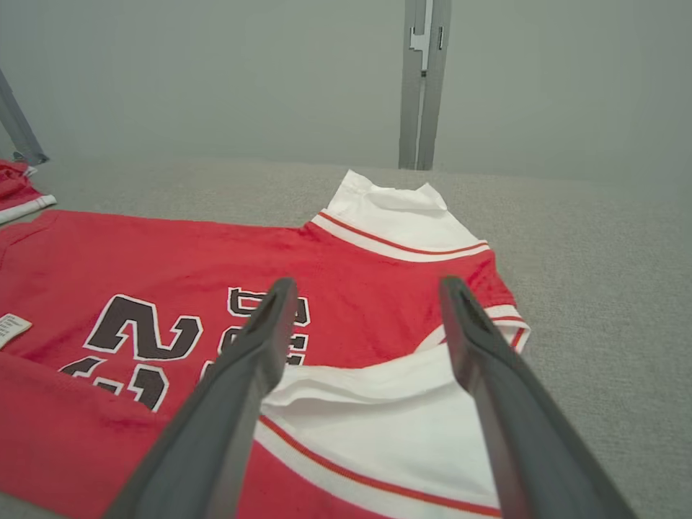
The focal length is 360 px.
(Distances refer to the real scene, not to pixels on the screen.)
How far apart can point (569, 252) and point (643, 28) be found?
521mm

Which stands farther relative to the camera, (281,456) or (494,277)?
(494,277)

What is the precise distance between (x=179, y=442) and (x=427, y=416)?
0.16 metres

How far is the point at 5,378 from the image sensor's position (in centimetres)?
21.8

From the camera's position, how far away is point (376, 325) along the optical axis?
0.25 meters

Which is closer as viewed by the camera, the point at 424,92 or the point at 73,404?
the point at 73,404

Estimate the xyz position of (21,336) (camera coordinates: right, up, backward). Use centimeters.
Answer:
(-23.9, -5.7, -25.9)

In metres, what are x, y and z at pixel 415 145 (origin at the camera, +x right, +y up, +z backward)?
(0.148, 0.243, -0.751)

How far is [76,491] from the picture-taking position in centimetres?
18.1

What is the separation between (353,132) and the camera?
29.73 inches

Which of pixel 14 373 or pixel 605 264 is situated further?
pixel 605 264

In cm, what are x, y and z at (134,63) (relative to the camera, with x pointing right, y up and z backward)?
(-45.7, 42.5, -76.1)

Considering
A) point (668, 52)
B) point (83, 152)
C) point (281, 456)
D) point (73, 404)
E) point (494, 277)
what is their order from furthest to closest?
point (83, 152)
point (668, 52)
point (494, 277)
point (73, 404)
point (281, 456)

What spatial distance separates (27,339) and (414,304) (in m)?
0.28

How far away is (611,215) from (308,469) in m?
0.38

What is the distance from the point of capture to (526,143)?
0.69m

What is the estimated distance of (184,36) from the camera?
706mm

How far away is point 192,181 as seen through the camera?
448mm

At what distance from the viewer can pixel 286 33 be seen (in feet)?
2.19

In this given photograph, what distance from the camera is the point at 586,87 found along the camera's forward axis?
61.2cm

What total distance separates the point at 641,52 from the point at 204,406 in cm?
81.0

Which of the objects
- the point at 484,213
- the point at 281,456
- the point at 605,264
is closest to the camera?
the point at 281,456

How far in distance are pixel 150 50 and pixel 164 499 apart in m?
0.92
